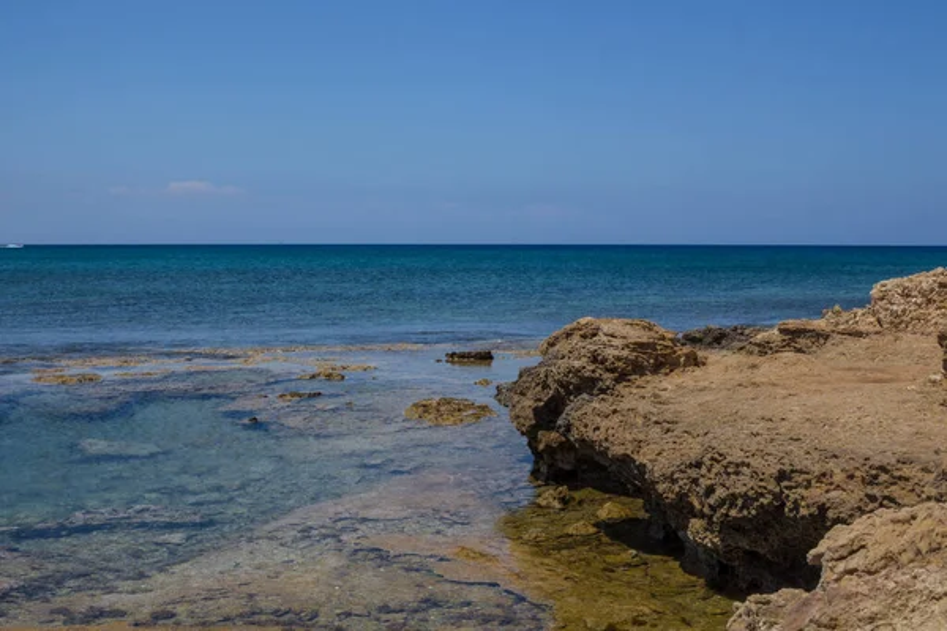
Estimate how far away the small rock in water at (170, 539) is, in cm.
1141.4
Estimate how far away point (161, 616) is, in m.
9.102
